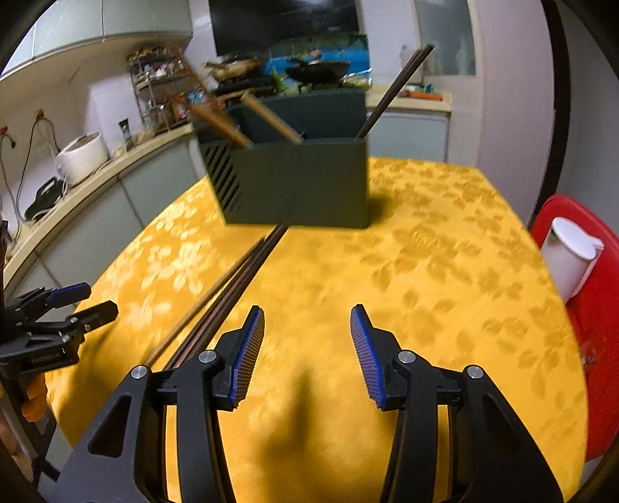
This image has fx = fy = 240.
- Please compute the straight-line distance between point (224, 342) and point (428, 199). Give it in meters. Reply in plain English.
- Straight-line distance, point (224, 342) to point (428, 199): 0.346 meters.
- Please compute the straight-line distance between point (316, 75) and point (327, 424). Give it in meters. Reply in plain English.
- Straight-line distance, point (316, 75) to point (327, 424): 1.165 meters.
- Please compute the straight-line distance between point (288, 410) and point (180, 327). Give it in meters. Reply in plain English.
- Straight-line distance, point (288, 410) to point (180, 327): 0.135 meters.
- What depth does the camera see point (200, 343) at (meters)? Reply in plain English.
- Seen from the camera, point (200, 343) lies at a depth of 0.187 meters.
